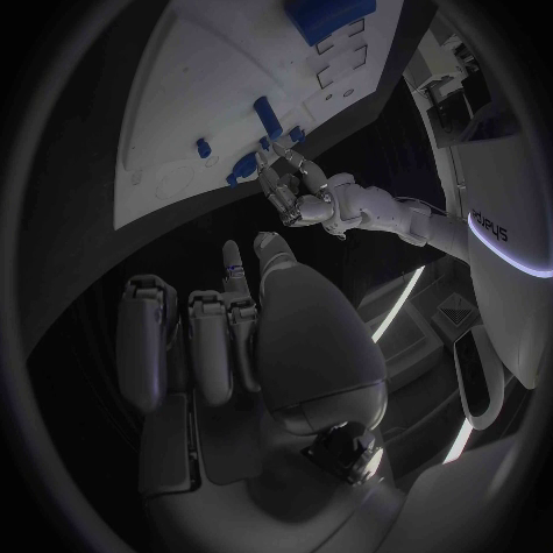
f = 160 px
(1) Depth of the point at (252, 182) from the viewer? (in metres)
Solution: 0.445 m
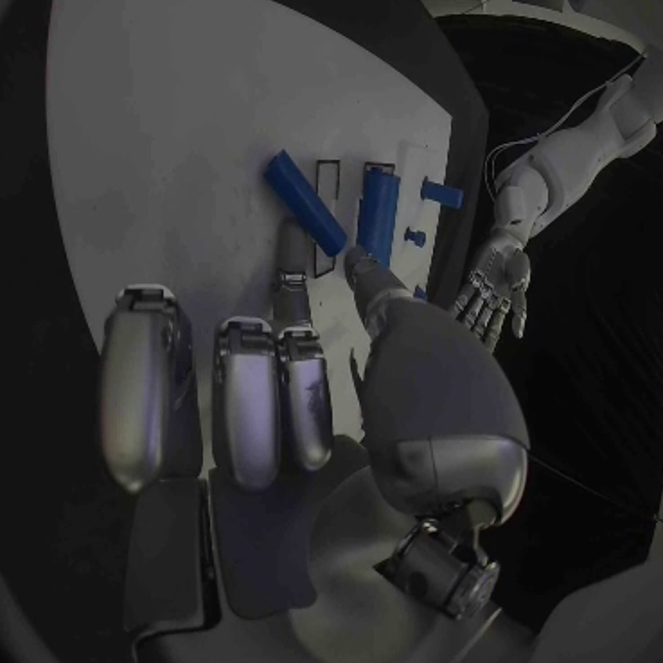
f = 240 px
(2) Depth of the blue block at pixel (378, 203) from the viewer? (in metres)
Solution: 0.149 m
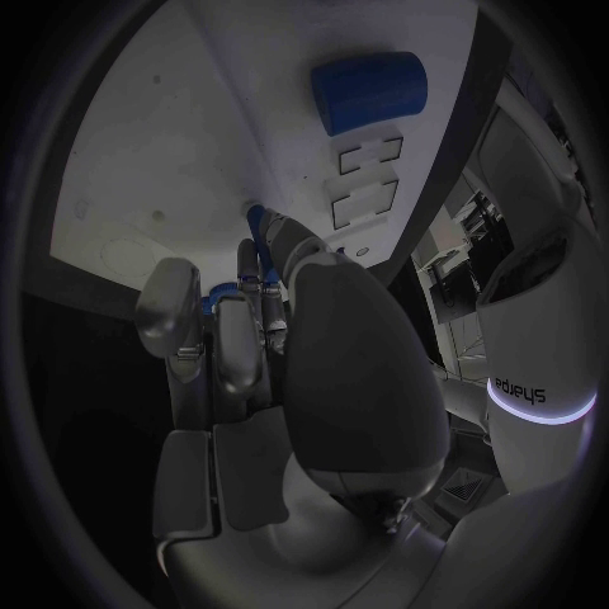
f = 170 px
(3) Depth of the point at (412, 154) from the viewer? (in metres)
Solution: 0.121 m
